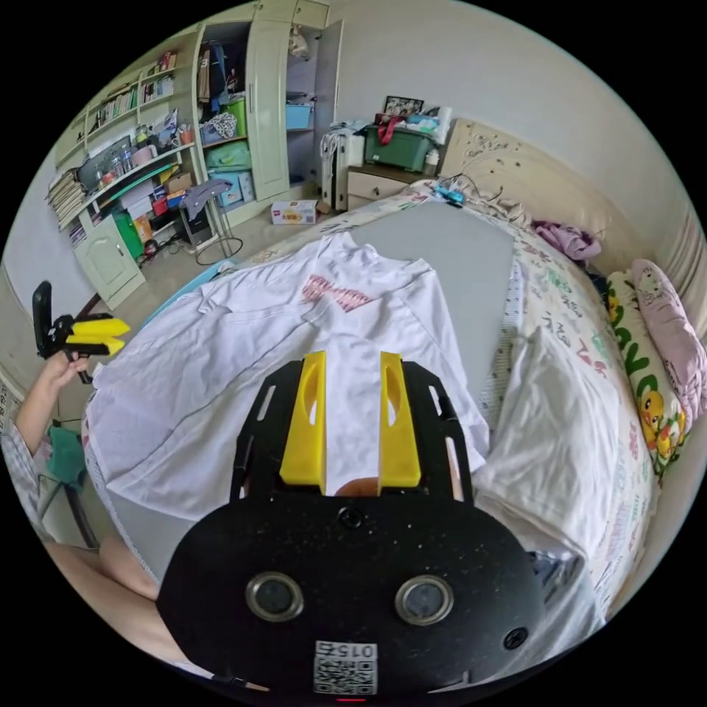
Looking at this photo, what's the depth of the spot at (249, 327)?

Its depth is about 29.1 centimetres.

Is the spot at (339, 264) more in the foreground than the spot at (345, 456)? Reply YES or NO.

NO.

Looking at this photo, would you say the spot at (209, 205) is nearer to the camera than the spot at (523, 306)? Reply YES or NO.

NO.

checking depth order, the spot at (449, 269) or the spot at (475, 305) nearer the camera?

The spot at (475, 305).

